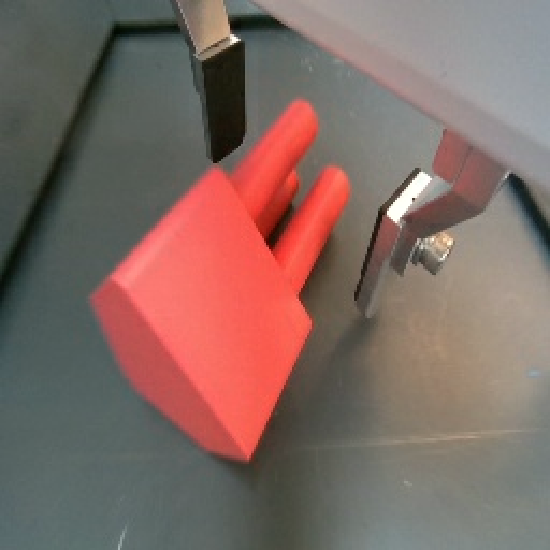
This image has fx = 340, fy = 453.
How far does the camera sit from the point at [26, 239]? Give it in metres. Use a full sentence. The estimated depth of the point at [26, 239] from the camera is 0.163 metres.
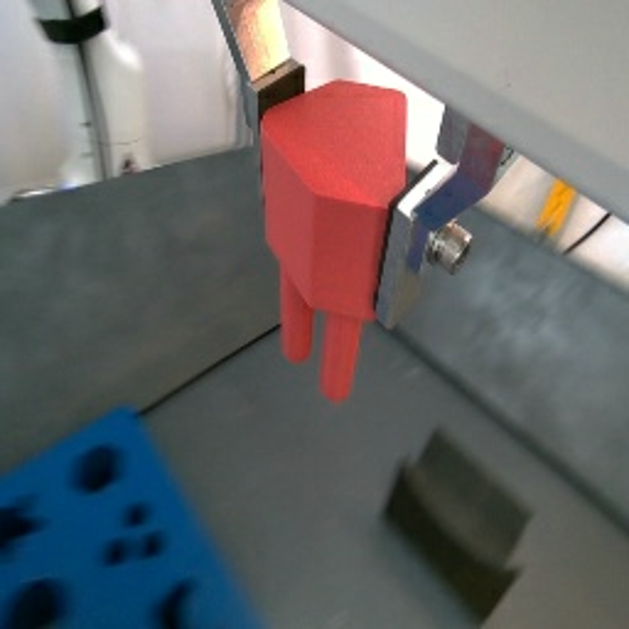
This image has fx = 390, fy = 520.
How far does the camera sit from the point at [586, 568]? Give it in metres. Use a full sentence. The estimated depth of the point at [586, 568] from the camera is 0.420 metres.
